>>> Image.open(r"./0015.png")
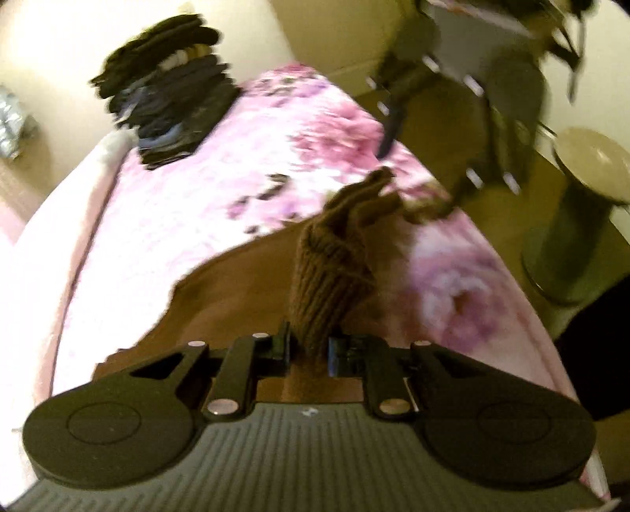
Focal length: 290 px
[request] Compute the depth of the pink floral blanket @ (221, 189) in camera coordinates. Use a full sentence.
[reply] From where the picture was taken, the pink floral blanket @ (221, 189) is about 50.7 cm away.
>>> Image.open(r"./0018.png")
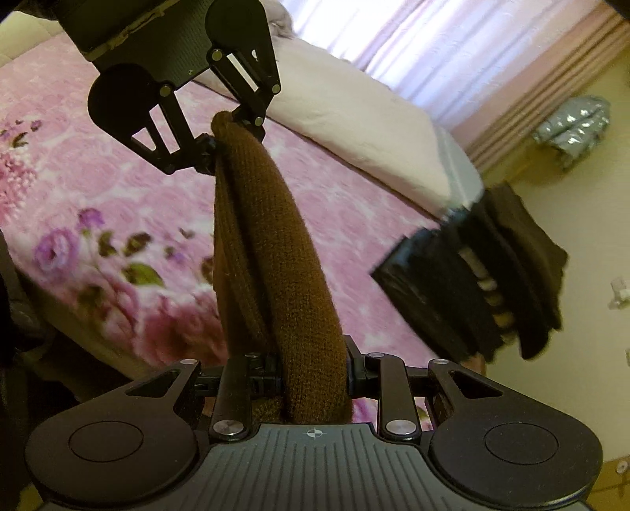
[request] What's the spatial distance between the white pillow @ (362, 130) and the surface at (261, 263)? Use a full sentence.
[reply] The 3D distance between the white pillow @ (362, 130) and the surface at (261, 263) comes to 98.0 cm.
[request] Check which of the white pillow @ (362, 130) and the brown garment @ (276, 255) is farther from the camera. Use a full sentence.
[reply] Seen from the camera, of the white pillow @ (362, 130) and the brown garment @ (276, 255) the further one is the white pillow.
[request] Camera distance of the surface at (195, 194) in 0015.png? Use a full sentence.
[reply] The camera depth at the surface at (195, 194) in 0015.png is 54.1 cm.
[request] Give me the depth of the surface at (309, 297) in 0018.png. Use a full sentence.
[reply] The camera sees the surface at (309, 297) in 0018.png at a depth of 10.9 cm.
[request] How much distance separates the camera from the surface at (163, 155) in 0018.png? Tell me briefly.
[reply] The surface at (163, 155) in 0018.png sits 18.2 cm from the camera.
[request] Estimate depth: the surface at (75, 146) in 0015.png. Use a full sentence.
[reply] Looking through the camera, the surface at (75, 146) in 0015.png is about 162.7 cm away.
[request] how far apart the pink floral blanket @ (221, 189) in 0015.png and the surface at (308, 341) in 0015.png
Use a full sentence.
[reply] Between the pink floral blanket @ (221, 189) in 0015.png and the surface at (308, 341) in 0015.png, the distance is 45.7 cm.
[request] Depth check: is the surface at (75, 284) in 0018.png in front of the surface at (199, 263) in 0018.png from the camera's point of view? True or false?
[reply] true
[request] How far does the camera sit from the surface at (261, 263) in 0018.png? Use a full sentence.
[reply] The estimated depth of the surface at (261, 263) in 0018.png from the camera is 11.5 cm.
